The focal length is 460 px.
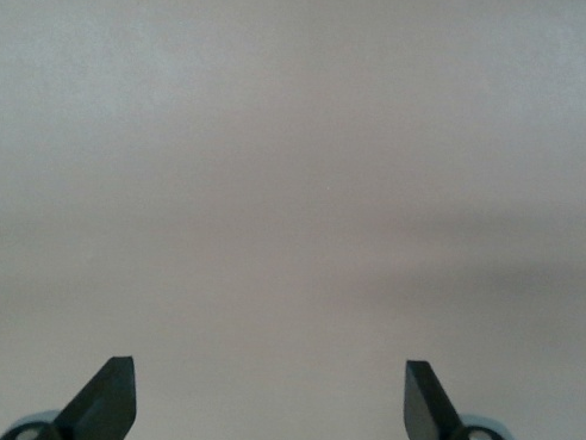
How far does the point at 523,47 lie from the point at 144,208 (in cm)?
49.1

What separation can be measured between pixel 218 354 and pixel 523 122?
47.8 cm

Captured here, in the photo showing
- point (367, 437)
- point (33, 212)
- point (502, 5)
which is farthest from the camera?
point (367, 437)

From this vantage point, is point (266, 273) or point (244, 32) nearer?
point (244, 32)

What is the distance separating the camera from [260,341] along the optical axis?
0.605 metres

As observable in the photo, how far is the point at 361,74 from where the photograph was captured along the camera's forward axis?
531 mm

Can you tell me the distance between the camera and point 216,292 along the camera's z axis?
1.950ft

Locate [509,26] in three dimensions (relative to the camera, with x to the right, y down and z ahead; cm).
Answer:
(25.0, -22.3, 51.4)

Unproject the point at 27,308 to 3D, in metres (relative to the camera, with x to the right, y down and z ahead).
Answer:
(-0.344, 0.114, 0.607)

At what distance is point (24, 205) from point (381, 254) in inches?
17.73

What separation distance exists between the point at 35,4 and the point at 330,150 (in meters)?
0.384

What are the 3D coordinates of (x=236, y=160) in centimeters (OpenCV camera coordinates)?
(-6.8, -7.2, 55.8)

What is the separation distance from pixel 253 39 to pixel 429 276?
1.174ft

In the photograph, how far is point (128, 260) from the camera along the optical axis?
23.22 inches

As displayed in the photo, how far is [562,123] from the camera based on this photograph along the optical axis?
53.4 centimetres

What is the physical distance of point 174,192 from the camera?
569 mm

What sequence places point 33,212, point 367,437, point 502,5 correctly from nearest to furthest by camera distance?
point 502,5, point 33,212, point 367,437

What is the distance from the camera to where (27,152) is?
0.565 meters

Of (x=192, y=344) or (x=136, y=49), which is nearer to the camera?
(x=136, y=49)

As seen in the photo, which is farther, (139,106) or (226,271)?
(226,271)

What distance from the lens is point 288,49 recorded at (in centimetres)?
52.8

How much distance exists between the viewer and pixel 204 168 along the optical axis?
0.562 m

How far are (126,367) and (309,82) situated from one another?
446 mm
